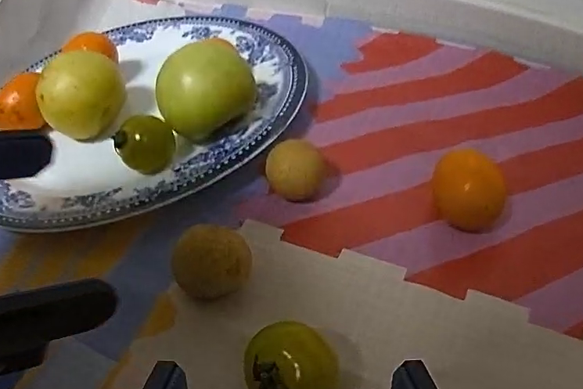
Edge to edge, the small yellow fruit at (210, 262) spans 3.0cm.
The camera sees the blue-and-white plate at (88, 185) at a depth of 22.1cm.
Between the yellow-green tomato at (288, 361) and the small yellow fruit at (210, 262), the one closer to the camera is the yellow-green tomato.
